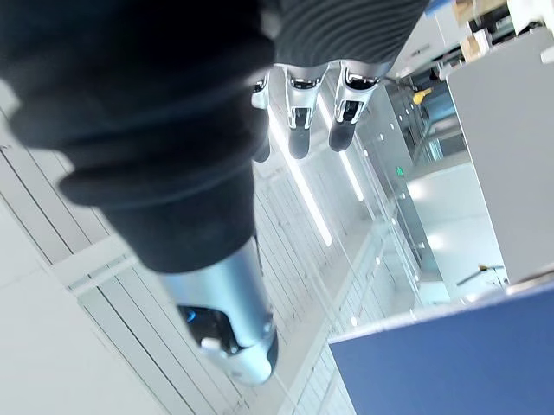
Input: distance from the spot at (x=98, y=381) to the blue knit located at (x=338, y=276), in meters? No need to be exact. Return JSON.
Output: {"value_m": null}
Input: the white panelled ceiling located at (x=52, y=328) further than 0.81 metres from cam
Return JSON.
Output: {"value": true}
